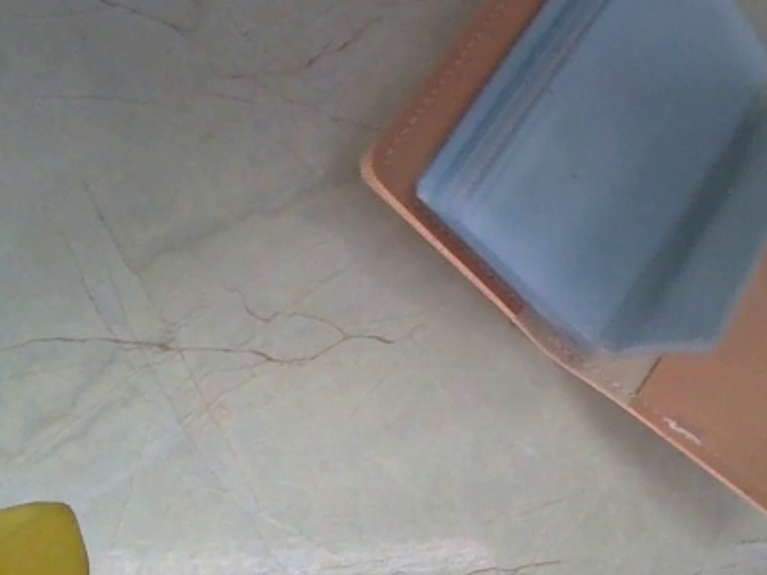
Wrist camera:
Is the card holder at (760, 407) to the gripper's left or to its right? Should be right.
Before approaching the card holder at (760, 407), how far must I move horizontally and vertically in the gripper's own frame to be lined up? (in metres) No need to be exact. It's 0.08 m to the right and 0.05 m down in the gripper's frame.
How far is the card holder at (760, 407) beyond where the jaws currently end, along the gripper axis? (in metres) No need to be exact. About 0.09 m.
